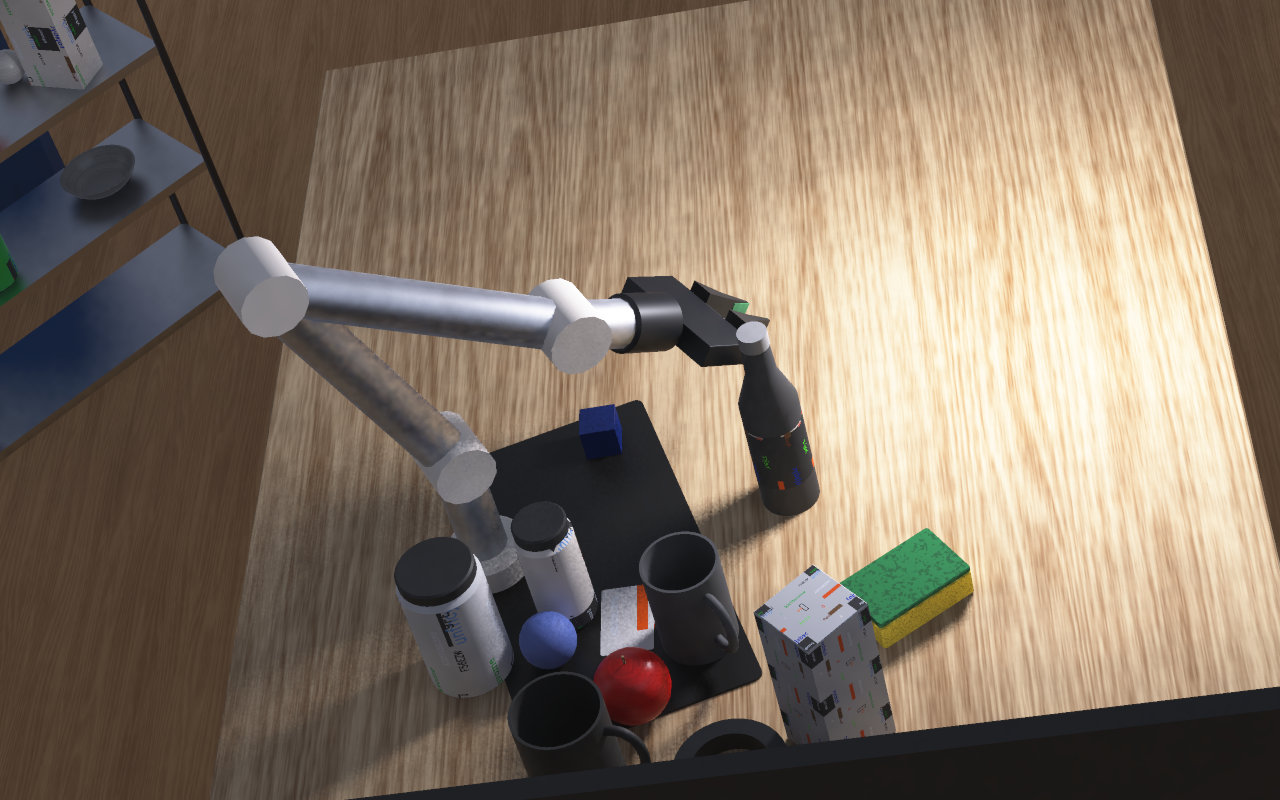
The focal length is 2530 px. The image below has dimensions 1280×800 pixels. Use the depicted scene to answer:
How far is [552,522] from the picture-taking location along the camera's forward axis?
2.440 meters

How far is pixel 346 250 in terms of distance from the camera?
3028 millimetres

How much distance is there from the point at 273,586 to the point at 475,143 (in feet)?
2.354

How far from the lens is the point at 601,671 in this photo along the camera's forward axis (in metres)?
2.394

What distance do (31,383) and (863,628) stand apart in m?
2.235

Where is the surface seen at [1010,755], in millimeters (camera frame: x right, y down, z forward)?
(269, 258, 1840)

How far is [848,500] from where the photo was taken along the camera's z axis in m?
2.573

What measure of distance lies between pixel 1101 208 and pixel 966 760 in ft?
3.623

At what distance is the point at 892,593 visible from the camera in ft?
7.953

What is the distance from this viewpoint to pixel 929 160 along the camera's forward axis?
2.923 m

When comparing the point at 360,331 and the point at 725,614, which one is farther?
the point at 360,331

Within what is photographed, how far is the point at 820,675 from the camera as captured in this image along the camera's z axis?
7.324ft

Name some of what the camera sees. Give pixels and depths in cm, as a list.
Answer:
- jar (453, 617): 240.0 cm

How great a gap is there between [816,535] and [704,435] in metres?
0.199

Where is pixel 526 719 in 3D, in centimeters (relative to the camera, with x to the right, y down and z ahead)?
(-10.5, 29.7, 235.4)

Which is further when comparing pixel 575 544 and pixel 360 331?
pixel 360 331

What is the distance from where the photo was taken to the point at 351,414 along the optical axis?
2820 millimetres

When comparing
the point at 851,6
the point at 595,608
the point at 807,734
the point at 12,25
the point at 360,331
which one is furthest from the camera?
the point at 12,25
